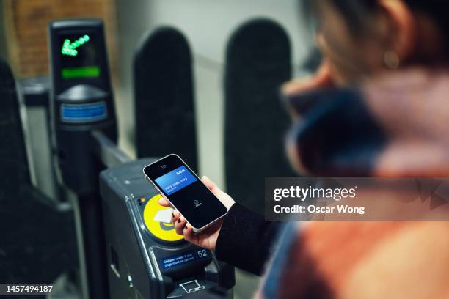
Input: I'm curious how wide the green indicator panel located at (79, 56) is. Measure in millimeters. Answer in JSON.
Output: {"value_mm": 104}
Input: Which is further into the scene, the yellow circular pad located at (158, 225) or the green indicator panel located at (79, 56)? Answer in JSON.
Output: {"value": "green indicator panel"}
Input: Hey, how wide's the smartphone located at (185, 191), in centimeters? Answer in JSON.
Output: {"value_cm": 6.7}
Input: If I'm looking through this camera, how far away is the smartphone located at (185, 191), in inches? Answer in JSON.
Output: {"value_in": 63.7}
